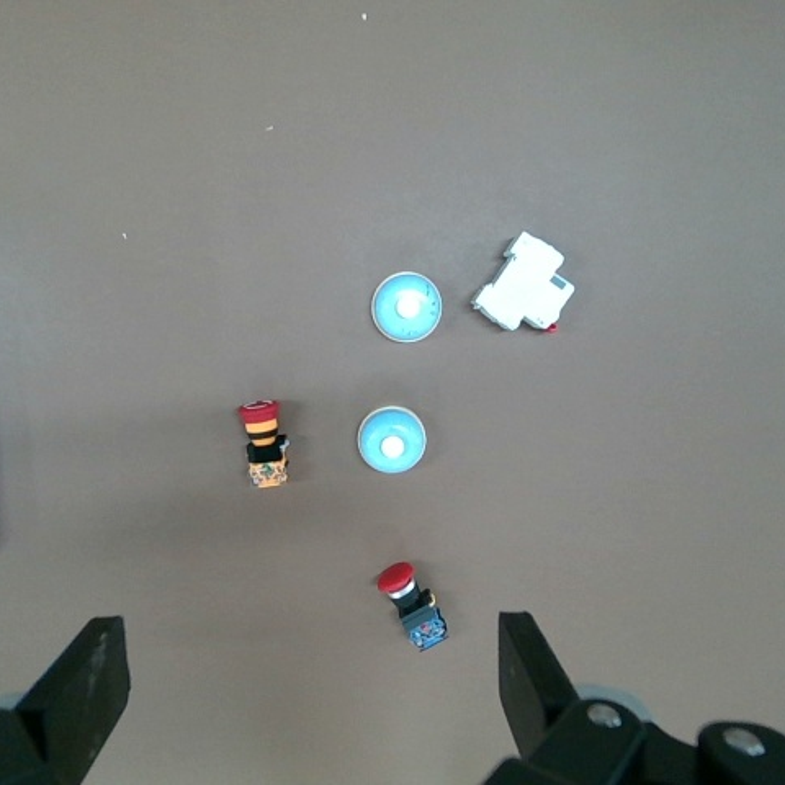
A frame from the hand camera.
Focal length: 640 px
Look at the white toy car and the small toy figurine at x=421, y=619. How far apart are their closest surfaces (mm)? 238
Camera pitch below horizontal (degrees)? 83
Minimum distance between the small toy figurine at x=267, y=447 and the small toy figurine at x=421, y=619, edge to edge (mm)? 130
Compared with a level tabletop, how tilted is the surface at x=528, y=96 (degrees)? 0
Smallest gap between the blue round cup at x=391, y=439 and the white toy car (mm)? 107
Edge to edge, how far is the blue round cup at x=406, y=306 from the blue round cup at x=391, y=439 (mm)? 60
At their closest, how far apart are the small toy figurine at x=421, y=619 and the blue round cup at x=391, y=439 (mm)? 94
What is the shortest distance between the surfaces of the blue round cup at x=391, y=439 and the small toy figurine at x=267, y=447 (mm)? 67
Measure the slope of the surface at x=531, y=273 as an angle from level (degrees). 1
